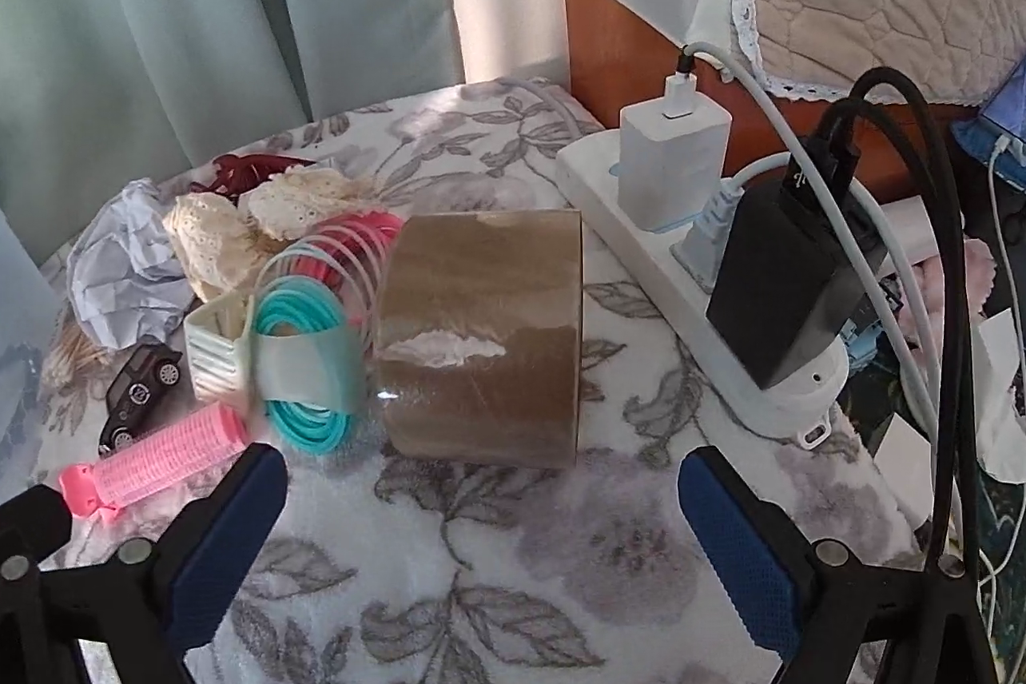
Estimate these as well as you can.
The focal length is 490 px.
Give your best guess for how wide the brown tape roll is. My estimate is 56 mm.
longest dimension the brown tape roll That's around 79 mm.
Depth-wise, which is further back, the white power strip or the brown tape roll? The farther one is the white power strip.
